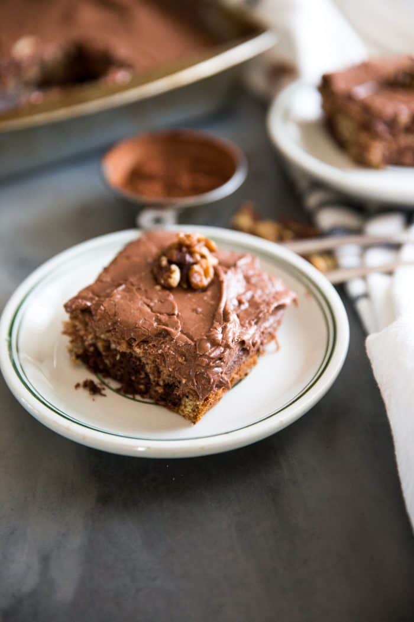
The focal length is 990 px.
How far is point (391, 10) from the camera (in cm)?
57.0
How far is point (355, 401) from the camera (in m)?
0.413
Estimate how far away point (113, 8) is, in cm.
64.0
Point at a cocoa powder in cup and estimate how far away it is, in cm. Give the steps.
Position in the image: (170, 164)
Edges: (105, 167), (235, 161)
Apparent size = sqrt((235 - 105)**2 + (167 - 161)**2) = 130 px
Actual size ~ 6.9 cm
Distance from the camera = focal length * actual size / apparent size = 990 * 6.9 / 130 = 52.5 cm
